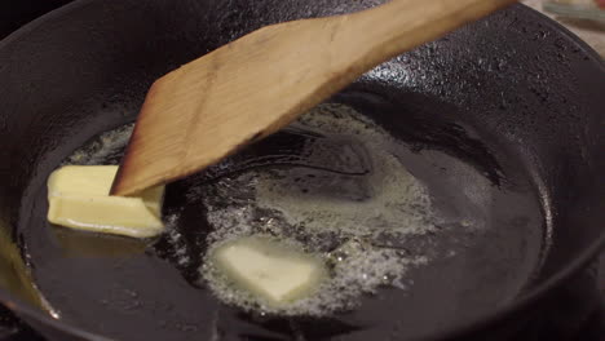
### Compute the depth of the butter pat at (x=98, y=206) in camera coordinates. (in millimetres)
362 mm

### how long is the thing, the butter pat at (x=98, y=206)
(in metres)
0.040 m

